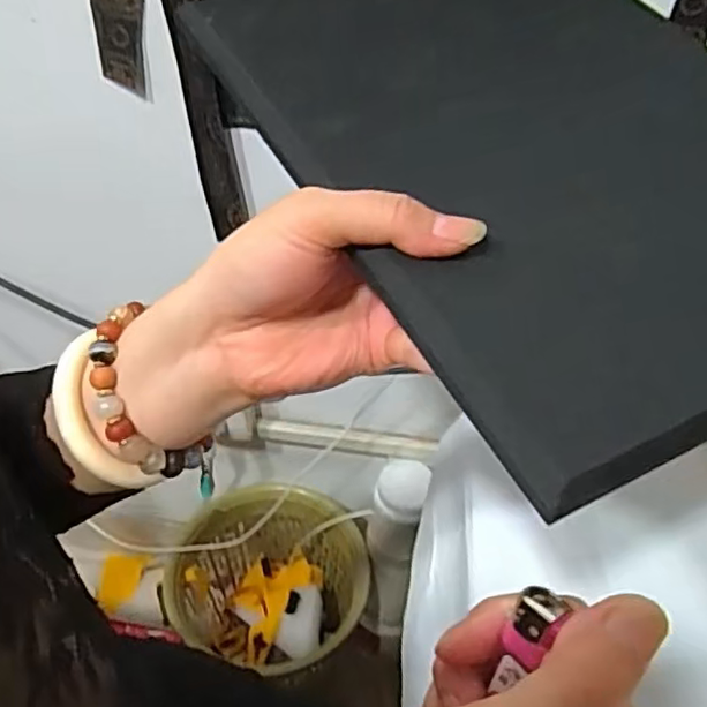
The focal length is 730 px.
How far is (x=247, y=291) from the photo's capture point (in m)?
0.265

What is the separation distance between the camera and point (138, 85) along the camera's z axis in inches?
24.09

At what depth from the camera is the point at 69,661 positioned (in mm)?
266

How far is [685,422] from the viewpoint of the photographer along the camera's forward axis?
230 millimetres

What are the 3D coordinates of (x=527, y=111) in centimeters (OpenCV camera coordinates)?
(7.8, -10.9, 32.5)

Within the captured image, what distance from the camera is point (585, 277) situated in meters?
0.273

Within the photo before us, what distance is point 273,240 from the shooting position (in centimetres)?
25.6

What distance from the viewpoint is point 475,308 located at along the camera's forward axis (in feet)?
0.829

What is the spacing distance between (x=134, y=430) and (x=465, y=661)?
168 millimetres

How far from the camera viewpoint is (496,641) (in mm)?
220

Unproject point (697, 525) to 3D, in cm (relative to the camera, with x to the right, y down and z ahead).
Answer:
(22.5, 11.2, 49.0)

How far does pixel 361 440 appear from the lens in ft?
3.025

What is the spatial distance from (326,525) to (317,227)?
31.49 inches

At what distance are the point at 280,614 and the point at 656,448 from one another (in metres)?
0.875

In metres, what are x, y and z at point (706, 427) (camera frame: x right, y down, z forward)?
(0.111, 0.023, 0.235)
